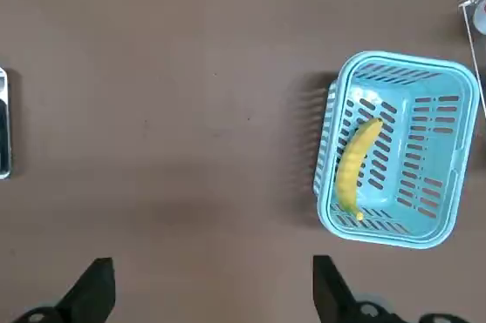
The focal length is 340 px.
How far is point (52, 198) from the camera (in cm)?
63.8
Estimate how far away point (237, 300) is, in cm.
65.3
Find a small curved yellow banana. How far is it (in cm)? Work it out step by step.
Position in the image: (356, 164)
Edge pixels: (346, 211), (365, 123)
Size in the image = sqrt((365 - 346)^2 + (211 - 123)^2) = 90 px
True size: about 15.6 cm
Distance from the camera = focal length * true size / size in the image = 340 * 15.6 / 90 = 58.9 cm
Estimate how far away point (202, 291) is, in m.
0.652
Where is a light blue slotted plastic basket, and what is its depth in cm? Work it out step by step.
Position in the image: (456, 148)
Edge pixels: (379, 242), (410, 56)
Size in the image = sqrt((410 - 379)^2 + (242 - 56)^2) = 189 px
True size: about 27.3 cm
Distance from the camera = focal length * true size / size in the image = 340 * 27.3 / 189 = 49.1 cm
